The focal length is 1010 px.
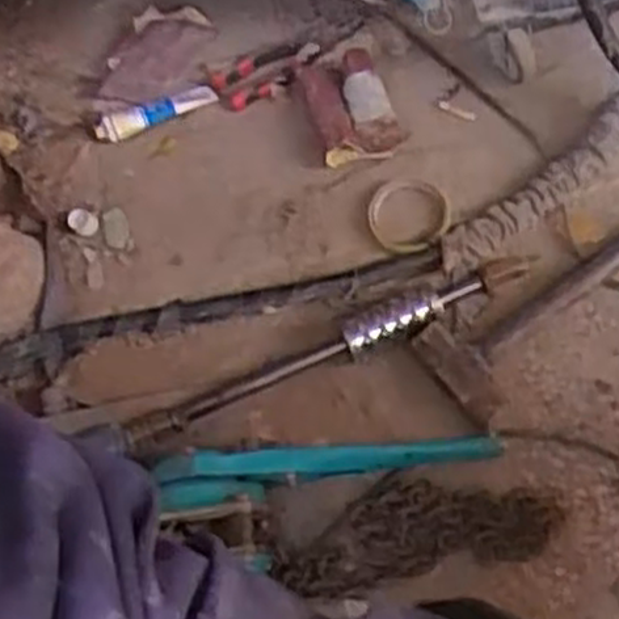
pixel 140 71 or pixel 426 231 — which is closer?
pixel 426 231

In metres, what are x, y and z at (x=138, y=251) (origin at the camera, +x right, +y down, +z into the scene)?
(-0.181, -0.063, 1.128)

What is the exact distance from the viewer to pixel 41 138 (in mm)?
1277

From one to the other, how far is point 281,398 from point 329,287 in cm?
12.6

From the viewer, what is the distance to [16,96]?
1.343 m

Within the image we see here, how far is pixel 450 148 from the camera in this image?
115.5cm

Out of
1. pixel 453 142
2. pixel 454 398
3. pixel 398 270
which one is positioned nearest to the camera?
pixel 454 398

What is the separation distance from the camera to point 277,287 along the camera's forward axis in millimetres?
1077

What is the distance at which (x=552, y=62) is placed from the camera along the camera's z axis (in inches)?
44.64

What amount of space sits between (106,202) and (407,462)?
1.621ft

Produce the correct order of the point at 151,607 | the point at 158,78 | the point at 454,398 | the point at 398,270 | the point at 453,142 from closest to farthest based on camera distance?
the point at 151,607
the point at 454,398
the point at 398,270
the point at 453,142
the point at 158,78

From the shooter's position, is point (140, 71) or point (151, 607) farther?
point (140, 71)

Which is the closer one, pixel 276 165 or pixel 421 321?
pixel 421 321

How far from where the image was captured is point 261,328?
1.072 m

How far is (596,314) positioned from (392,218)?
0.237 m

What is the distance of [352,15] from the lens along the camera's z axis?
49.79 inches

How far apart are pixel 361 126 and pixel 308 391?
31.7 centimetres

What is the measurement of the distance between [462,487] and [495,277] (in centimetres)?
21.6

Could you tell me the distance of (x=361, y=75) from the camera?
114.6 centimetres

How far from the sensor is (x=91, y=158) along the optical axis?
1.234 metres

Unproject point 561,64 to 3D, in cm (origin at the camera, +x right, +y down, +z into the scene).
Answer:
(28.6, -27.9, 112.4)

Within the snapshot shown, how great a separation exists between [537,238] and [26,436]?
2.674ft

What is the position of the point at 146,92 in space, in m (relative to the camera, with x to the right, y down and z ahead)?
(-0.196, -0.265, 1.275)
